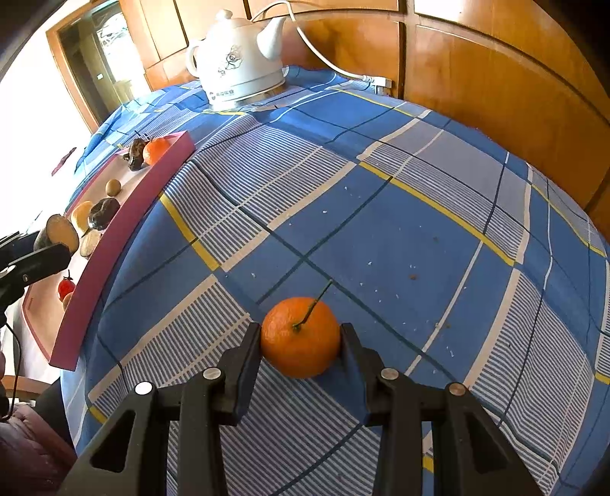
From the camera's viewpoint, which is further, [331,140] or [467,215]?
[331,140]

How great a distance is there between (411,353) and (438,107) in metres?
0.380

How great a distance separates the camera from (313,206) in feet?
0.587

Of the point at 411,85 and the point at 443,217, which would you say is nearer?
the point at 443,217

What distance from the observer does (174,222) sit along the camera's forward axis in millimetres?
175

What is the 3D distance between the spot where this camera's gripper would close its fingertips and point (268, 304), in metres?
0.028

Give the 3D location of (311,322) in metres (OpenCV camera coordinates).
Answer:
(0.005, 0.025, 0.102)

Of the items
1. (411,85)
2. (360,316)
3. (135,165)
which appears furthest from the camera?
(411,85)

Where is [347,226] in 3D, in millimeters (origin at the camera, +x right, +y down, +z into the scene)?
(34, -29, 166)

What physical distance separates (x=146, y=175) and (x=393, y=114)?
0.310 m

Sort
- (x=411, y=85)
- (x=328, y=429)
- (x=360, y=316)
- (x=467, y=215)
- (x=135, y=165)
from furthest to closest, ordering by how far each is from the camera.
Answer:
(x=411, y=85), (x=135, y=165), (x=467, y=215), (x=360, y=316), (x=328, y=429)

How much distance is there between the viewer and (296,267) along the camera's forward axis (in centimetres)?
15.4

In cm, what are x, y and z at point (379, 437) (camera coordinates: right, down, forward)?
(4.2, 9.1, 9.6)

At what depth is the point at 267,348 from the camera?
0.103 meters

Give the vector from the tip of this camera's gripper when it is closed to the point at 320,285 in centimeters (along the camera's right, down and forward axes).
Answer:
(1.2, -2.5, 1.6)

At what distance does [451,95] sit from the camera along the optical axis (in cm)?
23.4

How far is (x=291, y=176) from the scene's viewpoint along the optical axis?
0.200 meters

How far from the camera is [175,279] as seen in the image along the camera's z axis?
0.157 metres

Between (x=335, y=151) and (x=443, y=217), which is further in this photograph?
(x=335, y=151)

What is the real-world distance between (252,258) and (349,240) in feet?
0.224

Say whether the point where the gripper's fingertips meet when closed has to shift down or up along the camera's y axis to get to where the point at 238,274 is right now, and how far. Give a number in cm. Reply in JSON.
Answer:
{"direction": "up", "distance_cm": 3.1}

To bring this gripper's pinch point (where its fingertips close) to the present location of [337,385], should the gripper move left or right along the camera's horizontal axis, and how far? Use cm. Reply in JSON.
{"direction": "right", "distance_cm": 1.9}

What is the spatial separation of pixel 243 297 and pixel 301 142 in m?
0.174

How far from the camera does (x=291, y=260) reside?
15.7cm

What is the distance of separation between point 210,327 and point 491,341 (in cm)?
18.3

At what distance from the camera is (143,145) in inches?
9.27

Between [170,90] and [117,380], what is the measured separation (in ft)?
3.073
